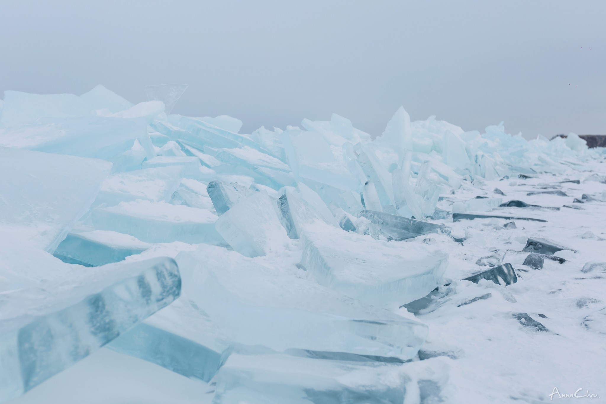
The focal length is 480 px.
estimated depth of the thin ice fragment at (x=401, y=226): 3.926 metres
